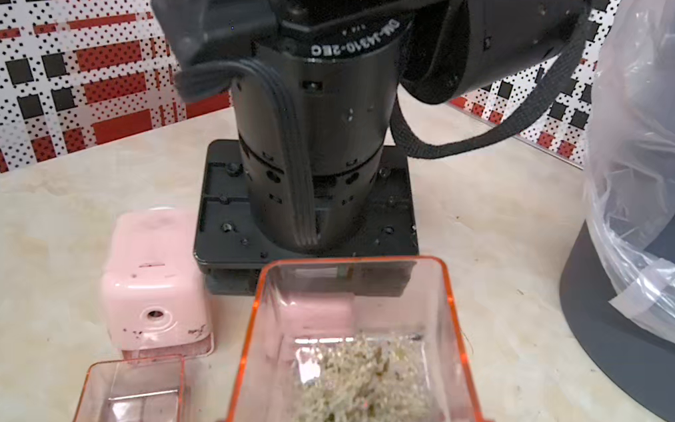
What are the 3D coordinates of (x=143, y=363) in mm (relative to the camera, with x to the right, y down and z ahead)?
(-125, 92, 291)

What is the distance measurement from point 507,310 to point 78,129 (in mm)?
481

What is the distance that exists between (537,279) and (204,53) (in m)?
0.362

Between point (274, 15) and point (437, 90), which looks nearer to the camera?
point (274, 15)

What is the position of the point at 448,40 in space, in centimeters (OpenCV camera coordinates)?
(3.9, -5.4, 15.4)

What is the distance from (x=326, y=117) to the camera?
0.456 ft

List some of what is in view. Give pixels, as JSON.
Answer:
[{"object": "clear orange tray", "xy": [259, 357]}]

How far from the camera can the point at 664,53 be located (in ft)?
0.770

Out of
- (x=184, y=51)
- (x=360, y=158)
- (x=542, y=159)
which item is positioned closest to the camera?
(x=184, y=51)

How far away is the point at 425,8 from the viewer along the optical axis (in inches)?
5.79

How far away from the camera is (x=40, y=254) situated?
356 millimetres

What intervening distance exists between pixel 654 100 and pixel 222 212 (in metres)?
0.230

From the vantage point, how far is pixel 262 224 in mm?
204

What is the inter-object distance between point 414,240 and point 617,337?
0.649 ft

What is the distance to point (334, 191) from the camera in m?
0.171

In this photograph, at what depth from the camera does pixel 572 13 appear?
0.167 m

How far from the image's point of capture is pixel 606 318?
312 millimetres

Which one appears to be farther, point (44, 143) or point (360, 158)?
point (44, 143)
